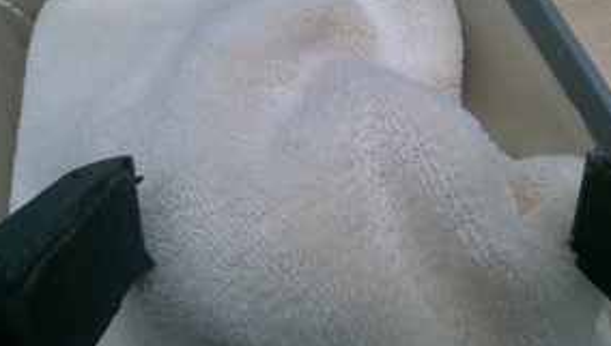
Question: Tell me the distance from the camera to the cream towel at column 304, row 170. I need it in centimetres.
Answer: 10.3 centimeters

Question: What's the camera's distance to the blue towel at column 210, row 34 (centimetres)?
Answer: No blue towel in this image

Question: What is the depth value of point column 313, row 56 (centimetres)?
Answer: 14.1 centimeters

